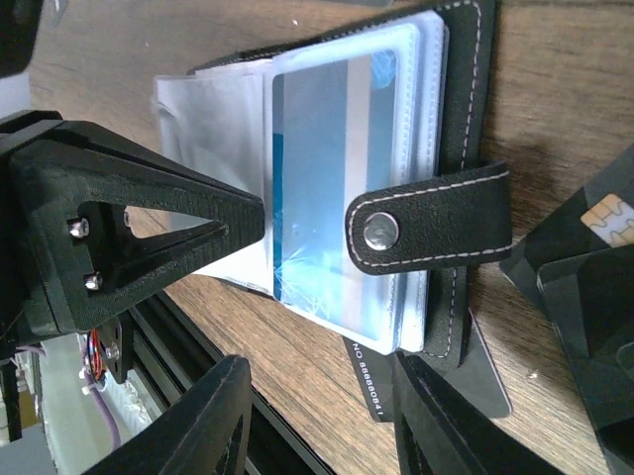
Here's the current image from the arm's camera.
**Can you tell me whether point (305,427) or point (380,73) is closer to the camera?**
Point (380,73).

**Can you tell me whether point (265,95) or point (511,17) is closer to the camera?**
Point (511,17).

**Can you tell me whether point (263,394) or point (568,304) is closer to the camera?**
Point (568,304).

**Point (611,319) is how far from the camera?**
Around 3 in.

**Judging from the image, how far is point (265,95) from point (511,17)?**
Around 3 in.

